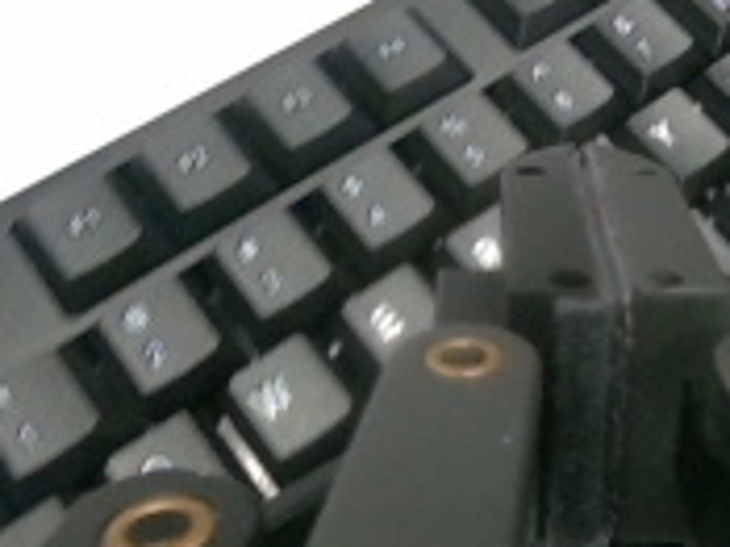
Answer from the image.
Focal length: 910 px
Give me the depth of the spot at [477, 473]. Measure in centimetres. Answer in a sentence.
The z-distance from the camera to the spot at [477, 473] is 6.5 cm.
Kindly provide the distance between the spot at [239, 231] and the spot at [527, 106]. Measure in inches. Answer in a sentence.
Measured in 3D, the distance from the spot at [239, 231] to the spot at [527, 106] is 2.0 in.
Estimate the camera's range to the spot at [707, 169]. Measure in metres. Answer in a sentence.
The distance from the camera to the spot at [707, 169] is 0.142 m.
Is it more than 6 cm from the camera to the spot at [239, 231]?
Yes
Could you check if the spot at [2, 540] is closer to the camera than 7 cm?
No
